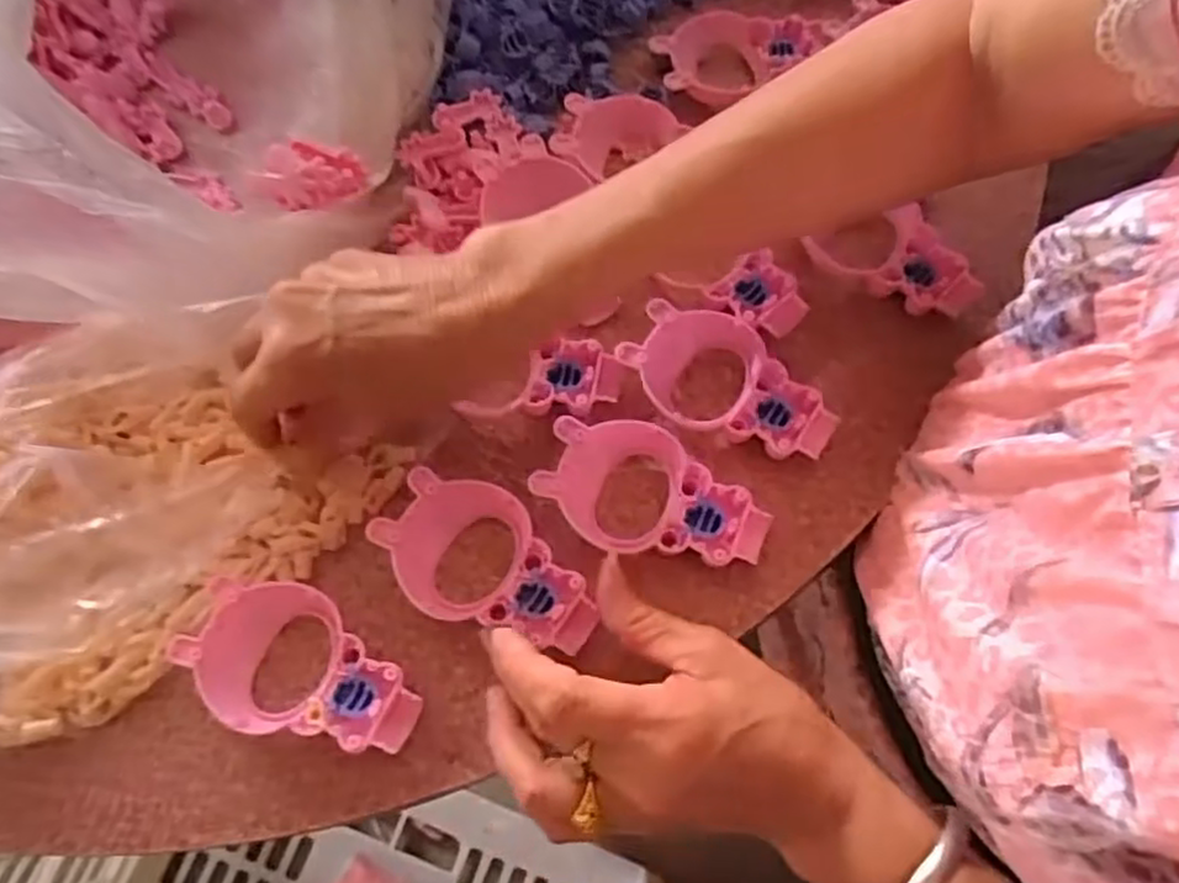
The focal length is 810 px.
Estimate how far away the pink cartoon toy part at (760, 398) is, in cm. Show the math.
Opposite edges: (646, 312), (828, 443)
True span ≈ 10.6 cm
Span in the image = √((828 − 646)² + (443 − 312)²) = 224 px
Depth = focal length × true span ÷ span in the image = 810 × 10.6 ÷ 224 = 38.3 cm
